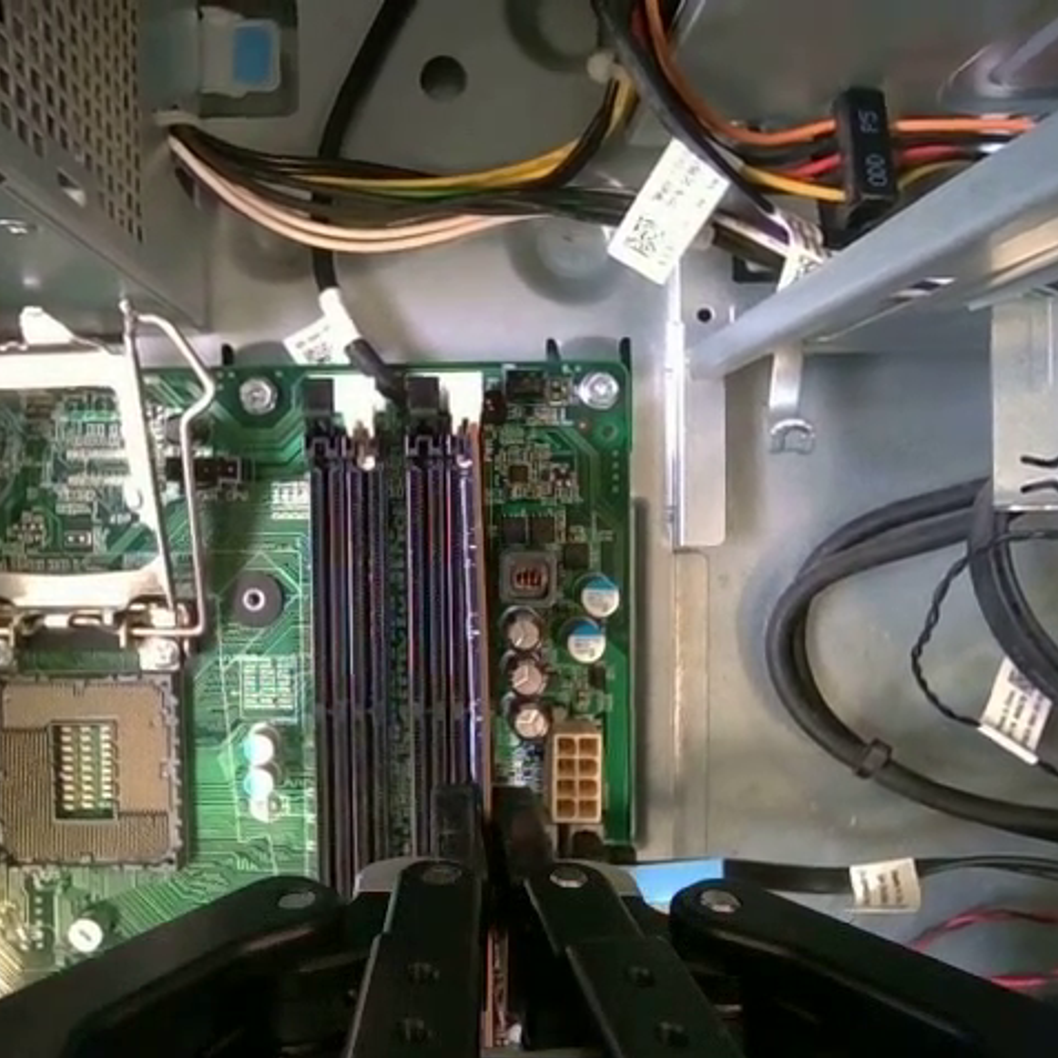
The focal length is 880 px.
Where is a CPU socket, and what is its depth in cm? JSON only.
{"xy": [78, 766], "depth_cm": 19.0}
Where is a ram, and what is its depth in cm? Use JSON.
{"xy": [484, 642], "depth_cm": 17.6}
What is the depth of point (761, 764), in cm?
20.3
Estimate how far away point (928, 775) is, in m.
0.201
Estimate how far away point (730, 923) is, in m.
0.099
